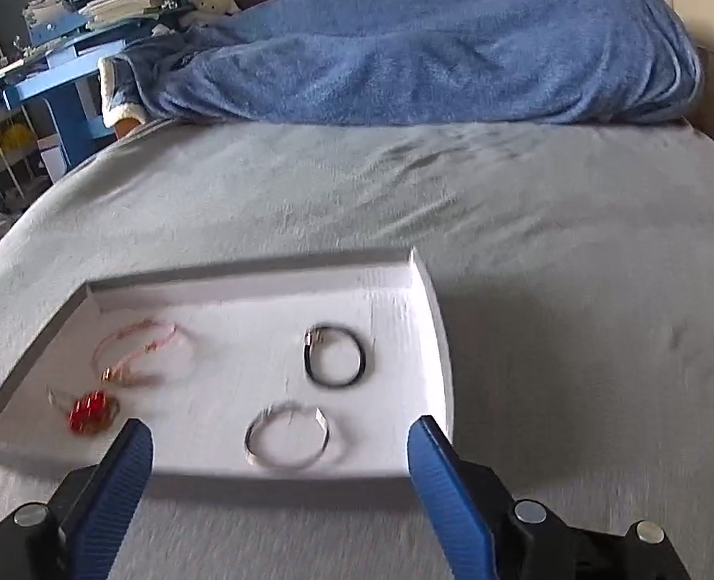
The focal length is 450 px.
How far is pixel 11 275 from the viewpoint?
0.436 m

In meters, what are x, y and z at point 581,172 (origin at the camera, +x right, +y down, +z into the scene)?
(0.317, -0.163, 0.546)

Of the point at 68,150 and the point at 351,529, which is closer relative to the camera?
the point at 351,529

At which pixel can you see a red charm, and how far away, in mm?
(91, 410), 246 mm

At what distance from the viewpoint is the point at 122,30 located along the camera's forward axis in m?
1.083

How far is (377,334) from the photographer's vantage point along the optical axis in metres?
0.304

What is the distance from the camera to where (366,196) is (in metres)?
0.508

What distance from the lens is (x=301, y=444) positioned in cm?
23.3

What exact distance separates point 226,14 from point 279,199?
50.45 inches

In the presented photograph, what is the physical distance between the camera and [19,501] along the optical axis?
0.196m

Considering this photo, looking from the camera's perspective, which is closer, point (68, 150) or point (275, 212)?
point (275, 212)

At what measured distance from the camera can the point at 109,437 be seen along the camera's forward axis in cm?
24.2

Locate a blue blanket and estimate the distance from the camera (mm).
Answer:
(426,52), 809 mm

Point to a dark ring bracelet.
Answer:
[334,355]

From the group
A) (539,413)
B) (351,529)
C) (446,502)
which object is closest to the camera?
(446,502)

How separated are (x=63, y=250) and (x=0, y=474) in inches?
14.00

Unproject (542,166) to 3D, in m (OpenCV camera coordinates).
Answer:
(0.264, -0.171, 0.566)

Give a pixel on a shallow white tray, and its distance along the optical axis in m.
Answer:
(428, 305), 0.279 m

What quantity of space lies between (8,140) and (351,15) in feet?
5.748

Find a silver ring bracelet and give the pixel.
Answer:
[287,438]

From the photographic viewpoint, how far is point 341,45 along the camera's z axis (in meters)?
0.861

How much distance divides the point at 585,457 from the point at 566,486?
0.075 feet
